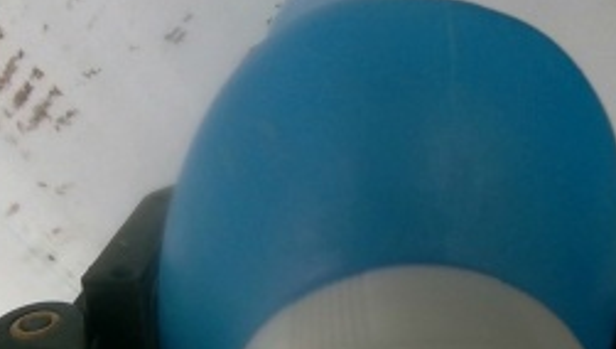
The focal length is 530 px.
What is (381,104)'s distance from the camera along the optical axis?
0.069 m

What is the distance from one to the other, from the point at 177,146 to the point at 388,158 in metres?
0.201

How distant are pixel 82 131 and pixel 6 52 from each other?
4.8 centimetres

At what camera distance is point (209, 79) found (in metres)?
0.243

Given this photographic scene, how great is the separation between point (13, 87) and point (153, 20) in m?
0.076

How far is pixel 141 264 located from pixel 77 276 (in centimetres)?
23.0

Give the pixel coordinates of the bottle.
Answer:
[398,195]

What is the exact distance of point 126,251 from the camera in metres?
0.082

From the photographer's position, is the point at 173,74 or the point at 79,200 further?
the point at 79,200

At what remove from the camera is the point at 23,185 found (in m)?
0.263

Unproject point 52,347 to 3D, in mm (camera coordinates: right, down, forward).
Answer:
(-32, 22, 65)

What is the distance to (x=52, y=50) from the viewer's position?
0.785 ft

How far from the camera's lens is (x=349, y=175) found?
0.067 meters

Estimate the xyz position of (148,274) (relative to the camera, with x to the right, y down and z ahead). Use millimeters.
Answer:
(-24, 15, 78)

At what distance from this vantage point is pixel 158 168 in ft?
0.850

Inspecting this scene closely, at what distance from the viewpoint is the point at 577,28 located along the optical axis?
0.767 ft
